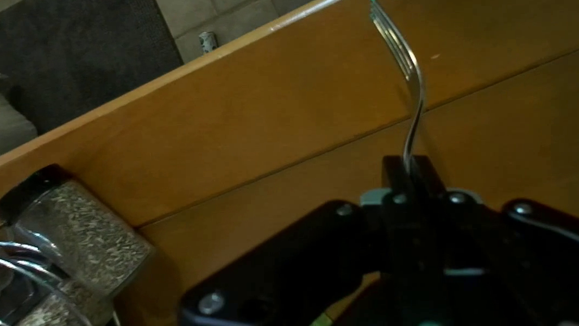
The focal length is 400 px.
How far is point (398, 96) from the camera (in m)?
0.246
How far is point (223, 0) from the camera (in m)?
1.135
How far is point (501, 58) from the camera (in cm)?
23.4
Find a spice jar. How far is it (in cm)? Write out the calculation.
Position in the image: (54, 212)
Edge pixels: (19, 185), (132, 275)
Apparent size = √((132 - 19)² + (275 - 185)²) = 144 px
Real size ≈ 8.8 cm
Distance from the camera = focal length · real size / apparent size = 400 · 8.8 / 144 = 24.4 cm
